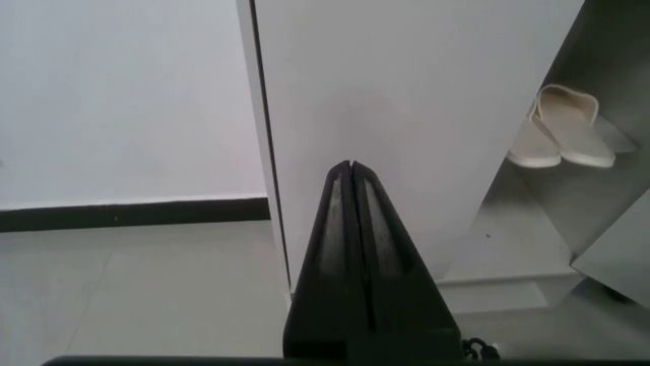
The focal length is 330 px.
- Could you check which is nearer to the camera, pixel [621, 98] or pixel [101, 182]?
= pixel [621, 98]
- What's the difference between how far pixel [39, 265] is and how far pixel [514, 87] is from the camera in millimeters? Digits only.
= 401
- Can you tell how far pixel [171, 221] is from the camera in millimeters? Digits only.
= 730
- I want to know how far pixel [514, 87] is from pixel [171, 221]. In millimeters, please. Digits only.
= 685
- how about pixel [172, 200], is it farther than 300 millimeters from the camera
= yes
- So how far away from us is pixel [86, 287] in this picture in millimeters? Digits only.
= 646
